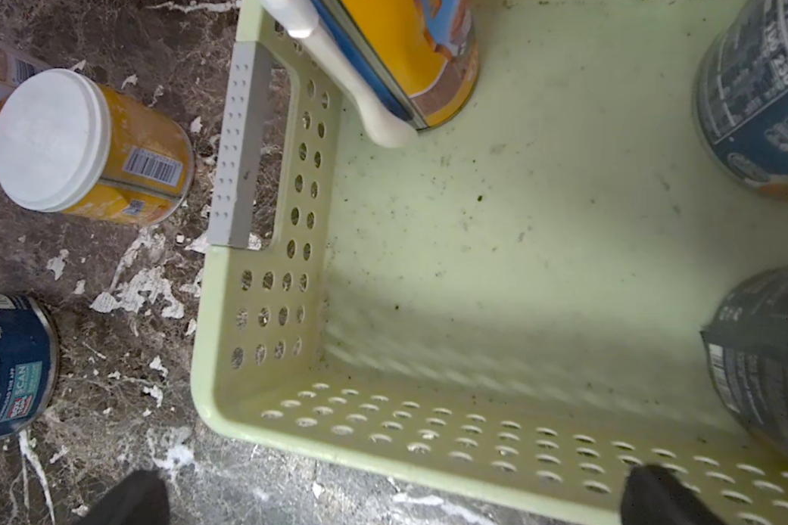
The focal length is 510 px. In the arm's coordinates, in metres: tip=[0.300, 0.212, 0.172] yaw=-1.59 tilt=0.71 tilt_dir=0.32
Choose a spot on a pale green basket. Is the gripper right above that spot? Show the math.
Pale green basket: pixel (451, 336)
Where the gripper would land: (482, 392)
Error right in the picture ≈ -0.014 m
Error up in the picture ≈ 0.025 m
Picture right, in the arm's axes = (cos(yaw), sin(yaw)) = (cos(-1.59), sin(-1.59)) = (-0.019, -1.000)
Picture up, in the arm's axes = (-sin(yaw), cos(yaw)) = (1.000, -0.019)
Move = error right · picture right + error up · picture up = -0.014 · (-0.019, -1.000) + 0.025 · (1.000, -0.019) = (0.025, 0.014) m
New position = tip + move = (0.300, 0.212) + (0.025, 0.014) = (0.325, 0.226) m
Distance to move = √(0.025² + 0.014²) = 0.029 m
Lined up (within 0.02 m)? 0.029 ≥ 0.02, so no
